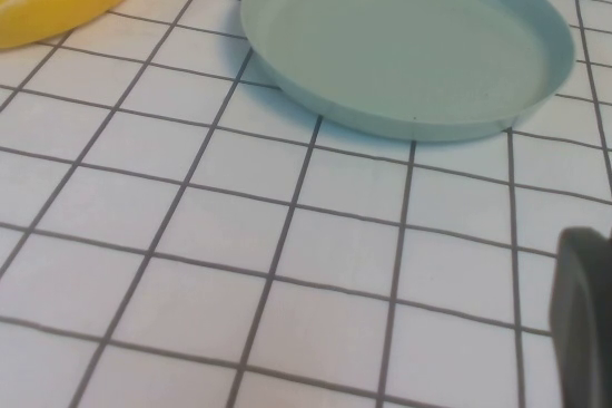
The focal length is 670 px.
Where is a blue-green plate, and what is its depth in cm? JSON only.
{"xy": [406, 40], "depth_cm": 40.7}
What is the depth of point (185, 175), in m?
0.315
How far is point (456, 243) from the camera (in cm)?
29.8
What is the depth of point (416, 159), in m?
0.338
